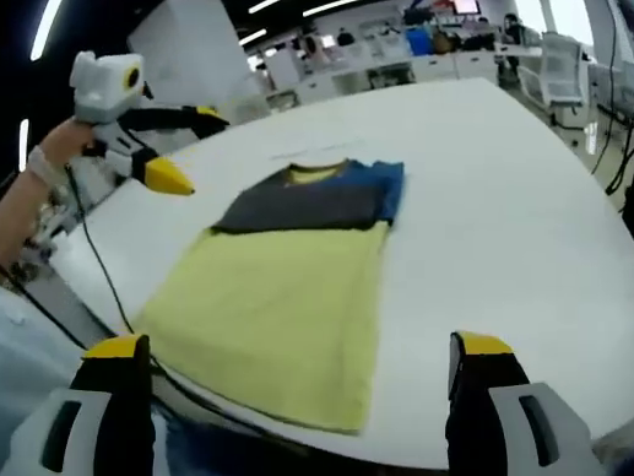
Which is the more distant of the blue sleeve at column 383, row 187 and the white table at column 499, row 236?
Farther: the blue sleeve
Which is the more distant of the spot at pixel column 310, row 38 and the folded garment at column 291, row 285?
Farther: the spot at pixel column 310, row 38
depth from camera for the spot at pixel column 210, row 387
22.7 cm, roughly.
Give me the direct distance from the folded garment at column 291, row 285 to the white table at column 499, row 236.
approx 26.0 cm
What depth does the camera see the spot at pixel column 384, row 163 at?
About 42.7 cm from the camera.
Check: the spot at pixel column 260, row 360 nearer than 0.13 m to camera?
No
